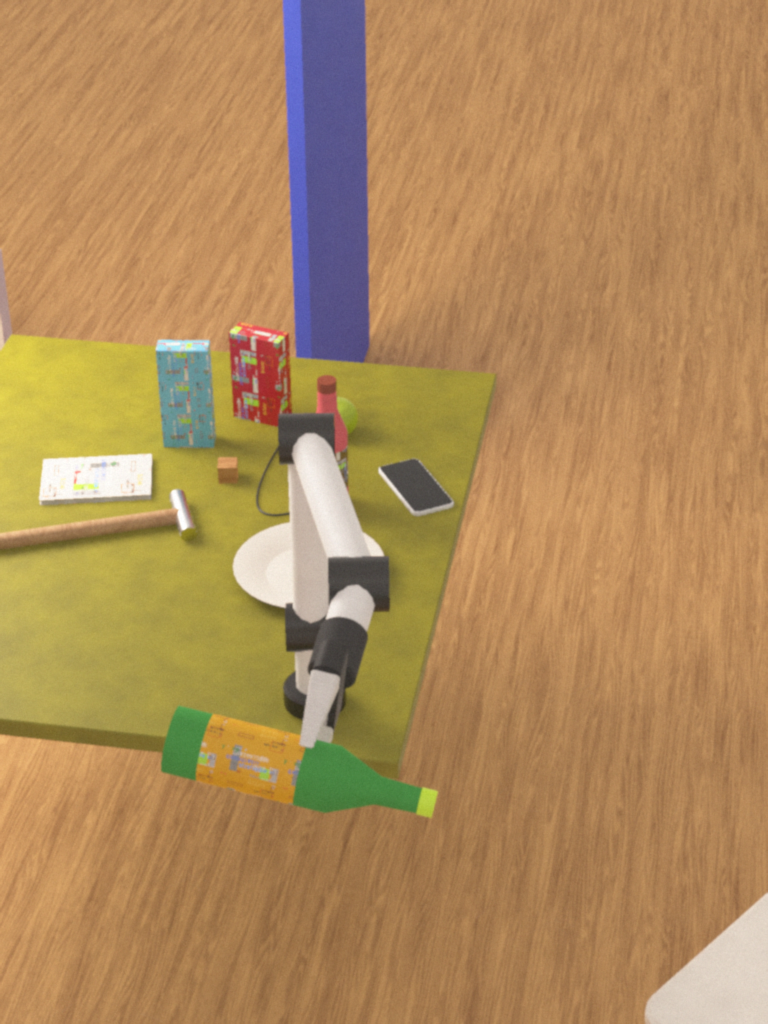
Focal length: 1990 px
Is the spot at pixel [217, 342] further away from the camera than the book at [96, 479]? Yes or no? Yes
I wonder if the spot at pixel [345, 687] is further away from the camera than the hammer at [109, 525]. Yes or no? No
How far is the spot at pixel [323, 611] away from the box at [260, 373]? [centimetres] 77 centimetres
